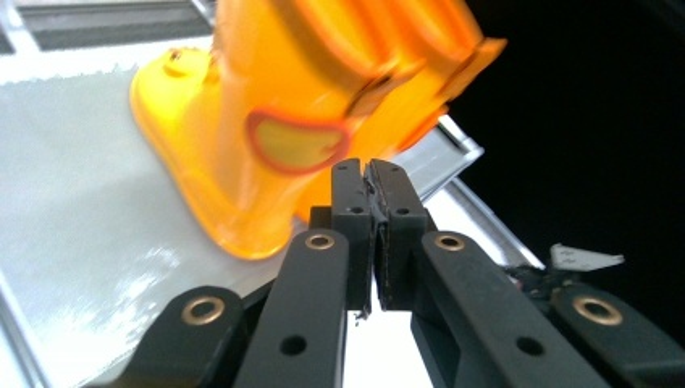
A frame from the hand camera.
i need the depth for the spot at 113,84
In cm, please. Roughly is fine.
29

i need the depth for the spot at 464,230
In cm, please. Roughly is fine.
66

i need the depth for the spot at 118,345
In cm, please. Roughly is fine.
20

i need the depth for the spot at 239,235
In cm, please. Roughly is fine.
25

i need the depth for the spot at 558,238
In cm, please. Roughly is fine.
103

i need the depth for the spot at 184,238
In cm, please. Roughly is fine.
25

